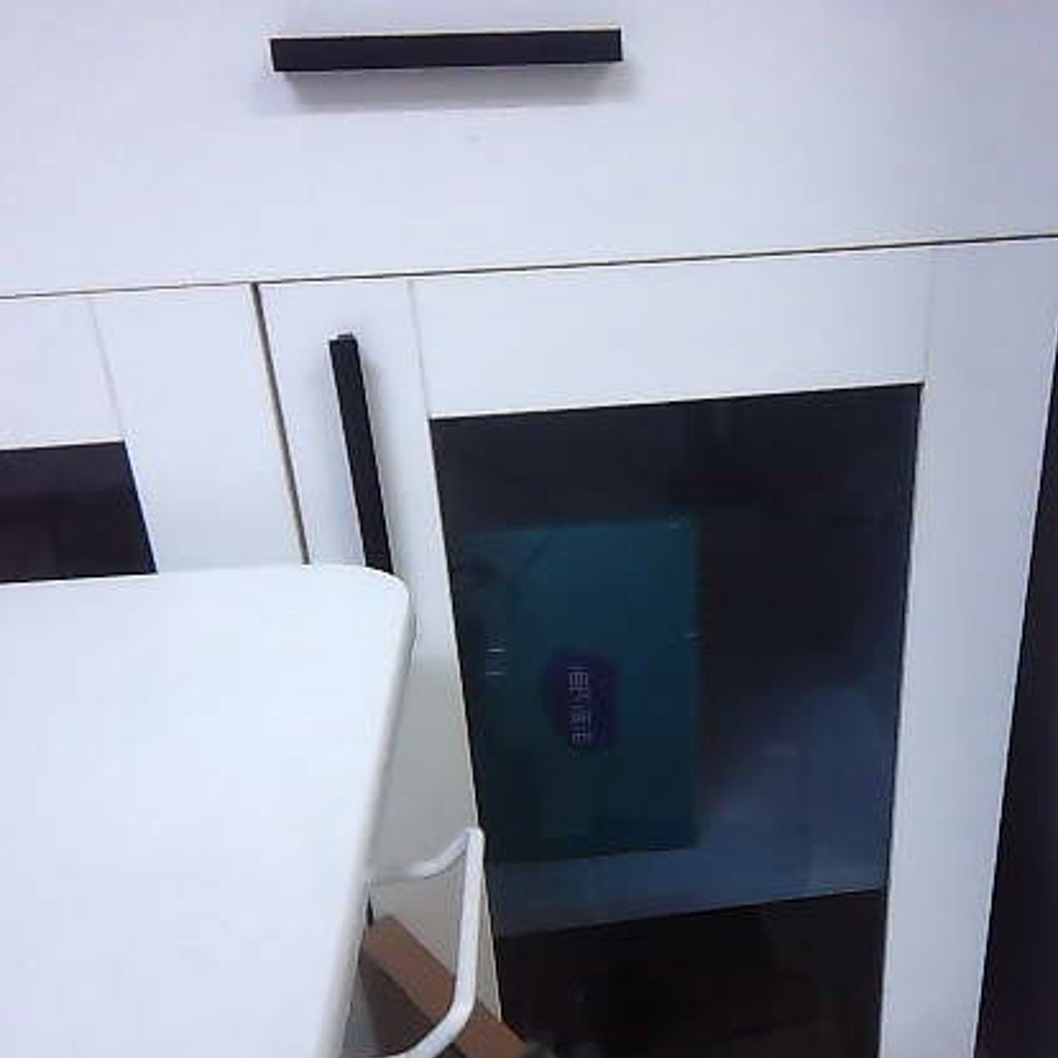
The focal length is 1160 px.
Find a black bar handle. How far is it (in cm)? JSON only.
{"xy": [445, 49], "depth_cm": 49.8}
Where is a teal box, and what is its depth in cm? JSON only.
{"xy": [576, 693], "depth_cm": 70.7}
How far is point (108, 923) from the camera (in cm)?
31.6
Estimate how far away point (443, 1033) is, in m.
0.306
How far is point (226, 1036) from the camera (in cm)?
27.9
